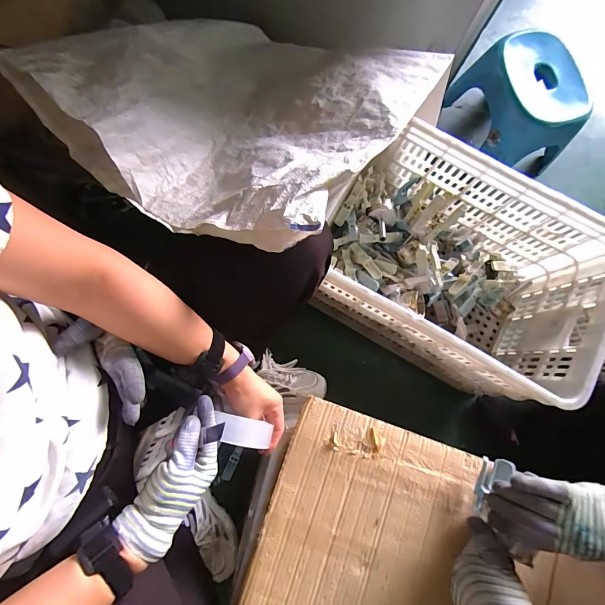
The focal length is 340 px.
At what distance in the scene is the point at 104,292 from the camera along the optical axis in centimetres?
32.7

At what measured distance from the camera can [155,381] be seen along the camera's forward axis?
0.42 m

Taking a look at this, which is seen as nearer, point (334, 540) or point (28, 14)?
point (334, 540)

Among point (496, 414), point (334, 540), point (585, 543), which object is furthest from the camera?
point (496, 414)

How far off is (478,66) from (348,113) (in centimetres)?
58.4

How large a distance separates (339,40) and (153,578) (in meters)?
1.12

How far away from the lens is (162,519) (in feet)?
1.17

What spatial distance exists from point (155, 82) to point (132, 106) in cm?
8.8

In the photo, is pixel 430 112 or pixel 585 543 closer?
pixel 585 543

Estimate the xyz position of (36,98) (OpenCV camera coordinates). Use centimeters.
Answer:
(-33.9, -26.0, 41.6)

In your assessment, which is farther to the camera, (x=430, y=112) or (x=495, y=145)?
(x=495, y=145)

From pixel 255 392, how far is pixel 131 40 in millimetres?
550

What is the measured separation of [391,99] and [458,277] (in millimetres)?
417

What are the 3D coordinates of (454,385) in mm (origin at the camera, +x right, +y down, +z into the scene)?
(359, 198, 846)

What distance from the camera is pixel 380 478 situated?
1.689 ft

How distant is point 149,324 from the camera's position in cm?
36.1

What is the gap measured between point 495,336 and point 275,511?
26.28 inches

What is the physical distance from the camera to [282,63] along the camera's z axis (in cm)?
61.9

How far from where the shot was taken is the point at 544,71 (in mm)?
842

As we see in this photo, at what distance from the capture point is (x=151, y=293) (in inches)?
14.22

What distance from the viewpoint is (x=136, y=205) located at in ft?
1.51

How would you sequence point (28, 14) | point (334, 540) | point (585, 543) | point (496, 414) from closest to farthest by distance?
point (585, 543)
point (334, 540)
point (28, 14)
point (496, 414)

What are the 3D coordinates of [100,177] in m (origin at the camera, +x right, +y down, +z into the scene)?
(-0.278, -0.171, 0.454)
